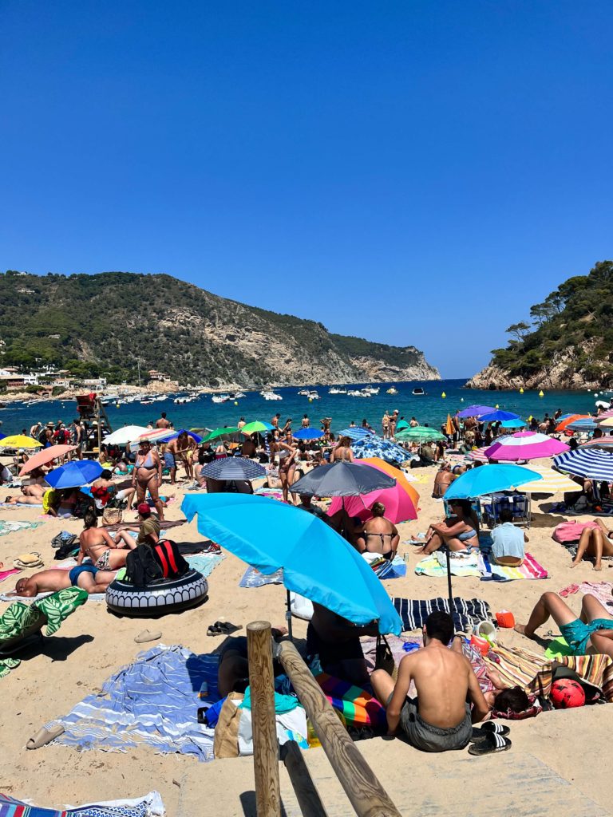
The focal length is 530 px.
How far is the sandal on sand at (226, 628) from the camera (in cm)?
548.0
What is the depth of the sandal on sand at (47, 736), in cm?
367.8
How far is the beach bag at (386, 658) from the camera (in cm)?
412.1
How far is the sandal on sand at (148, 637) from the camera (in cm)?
531.6
